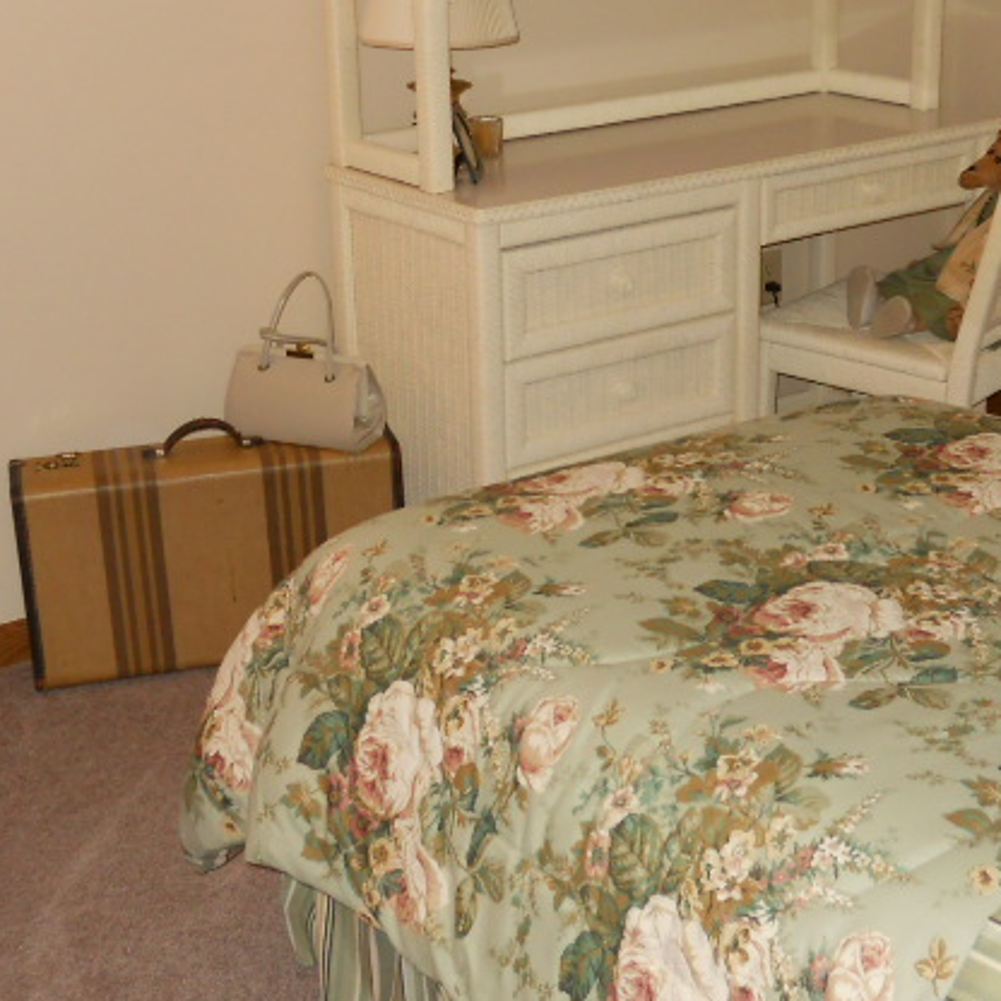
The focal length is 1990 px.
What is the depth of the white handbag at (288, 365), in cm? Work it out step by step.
Edges: (307, 270), (307, 447)
Real span ≈ 30.7 cm
Span in pixels = 447 - 270 = 177 px
Depth = focal length * real span / span in pixels = 1990 * 30.7 / 177 = 345.2 cm
